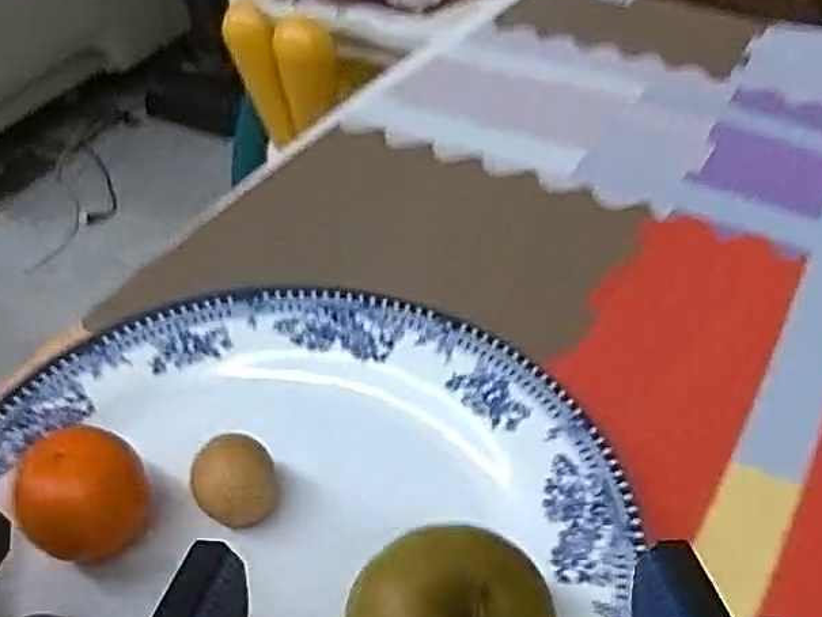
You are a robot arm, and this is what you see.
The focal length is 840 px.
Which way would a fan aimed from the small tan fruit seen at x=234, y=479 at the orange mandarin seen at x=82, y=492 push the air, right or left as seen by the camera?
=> left
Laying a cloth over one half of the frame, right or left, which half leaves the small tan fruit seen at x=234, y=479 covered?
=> left
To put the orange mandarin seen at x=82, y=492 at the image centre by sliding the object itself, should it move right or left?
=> right
